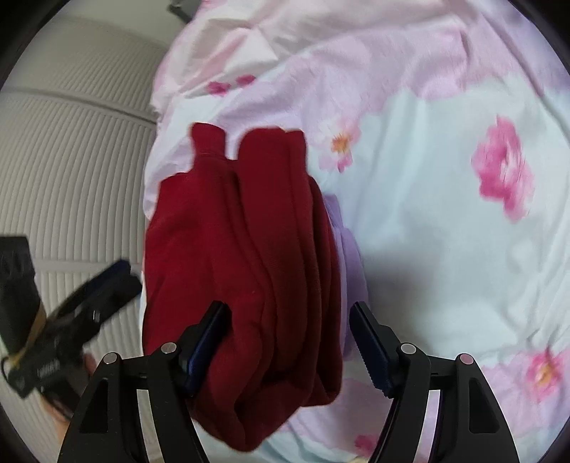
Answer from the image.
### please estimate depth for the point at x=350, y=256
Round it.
around 7 inches

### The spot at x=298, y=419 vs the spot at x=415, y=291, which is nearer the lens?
the spot at x=415, y=291

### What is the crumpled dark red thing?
A piece of fabric, possibly a garment

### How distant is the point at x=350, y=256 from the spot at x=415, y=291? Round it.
around 3 inches

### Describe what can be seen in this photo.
A bunched-up dark red piece of fabric lies on a white cloth with a pink flower print, with a bit of lilac material showing beside it. Black gripper fingers reach in from the bottom and left edges. A grey ribbed surface is visible on the left.

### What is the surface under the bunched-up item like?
White cloth with pink flowers

